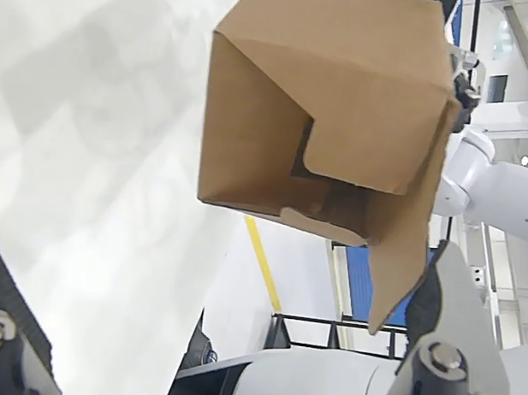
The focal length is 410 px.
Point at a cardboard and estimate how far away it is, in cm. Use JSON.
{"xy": [330, 114], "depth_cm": 14.2}
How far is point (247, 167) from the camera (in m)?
0.176
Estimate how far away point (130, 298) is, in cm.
31.6
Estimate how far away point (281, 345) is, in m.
2.649
